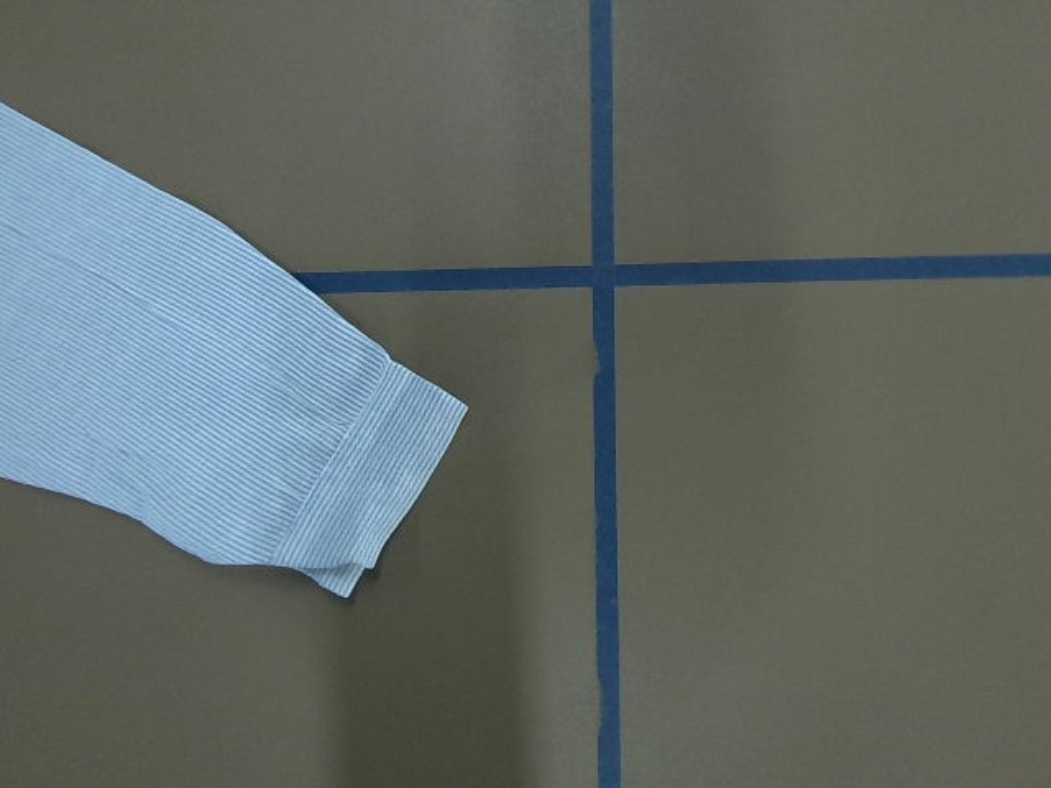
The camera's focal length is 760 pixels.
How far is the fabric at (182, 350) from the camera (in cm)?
36.0
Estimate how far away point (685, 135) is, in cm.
34.6
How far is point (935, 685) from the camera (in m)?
0.327
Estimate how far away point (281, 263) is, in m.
0.359
